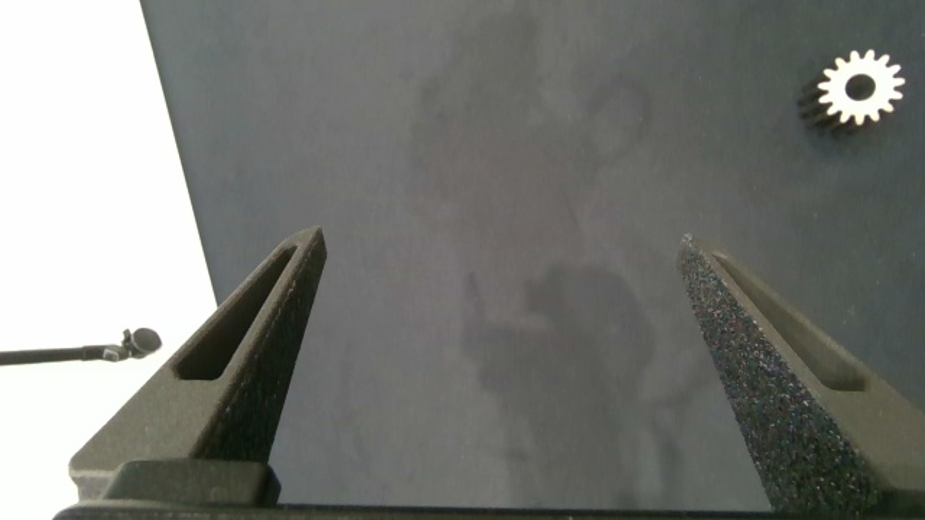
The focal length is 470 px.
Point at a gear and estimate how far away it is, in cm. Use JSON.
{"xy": [856, 106], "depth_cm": 26.4}
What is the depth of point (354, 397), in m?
0.364
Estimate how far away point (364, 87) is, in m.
0.355
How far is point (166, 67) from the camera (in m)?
0.391
